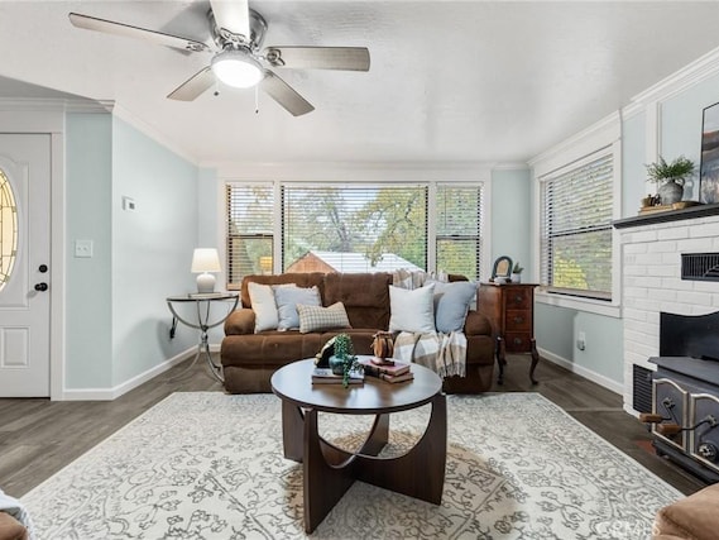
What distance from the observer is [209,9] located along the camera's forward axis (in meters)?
1.83

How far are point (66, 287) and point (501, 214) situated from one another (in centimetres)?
465

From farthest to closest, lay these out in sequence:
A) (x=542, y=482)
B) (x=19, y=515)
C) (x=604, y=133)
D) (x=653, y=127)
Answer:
1. (x=604, y=133)
2. (x=653, y=127)
3. (x=542, y=482)
4. (x=19, y=515)

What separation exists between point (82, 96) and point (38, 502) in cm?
276

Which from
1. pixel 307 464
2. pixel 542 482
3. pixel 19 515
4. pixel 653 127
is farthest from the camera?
pixel 653 127

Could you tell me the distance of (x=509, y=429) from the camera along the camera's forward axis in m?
2.51

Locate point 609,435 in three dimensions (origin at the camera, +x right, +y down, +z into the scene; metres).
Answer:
(1.61, 1.07, 2.45)

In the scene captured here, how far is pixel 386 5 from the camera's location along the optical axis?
1.83 metres

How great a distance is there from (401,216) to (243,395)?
2.85m

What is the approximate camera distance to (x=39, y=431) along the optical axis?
2.44 m

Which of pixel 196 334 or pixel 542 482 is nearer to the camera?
pixel 542 482

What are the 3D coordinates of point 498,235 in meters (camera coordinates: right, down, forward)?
(1.78, -0.44, 4.84)

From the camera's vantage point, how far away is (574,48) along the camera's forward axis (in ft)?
7.29

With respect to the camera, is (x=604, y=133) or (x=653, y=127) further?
(x=604, y=133)

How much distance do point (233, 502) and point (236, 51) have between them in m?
2.13

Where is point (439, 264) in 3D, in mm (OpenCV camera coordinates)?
(1030, -67, 4888)

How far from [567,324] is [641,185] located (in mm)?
1554

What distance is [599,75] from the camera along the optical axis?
2561 millimetres

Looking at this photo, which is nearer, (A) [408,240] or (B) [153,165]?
(B) [153,165]

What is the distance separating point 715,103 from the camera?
2.39m

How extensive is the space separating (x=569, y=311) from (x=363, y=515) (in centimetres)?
324

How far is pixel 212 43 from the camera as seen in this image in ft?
7.02

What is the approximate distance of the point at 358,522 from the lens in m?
1.58
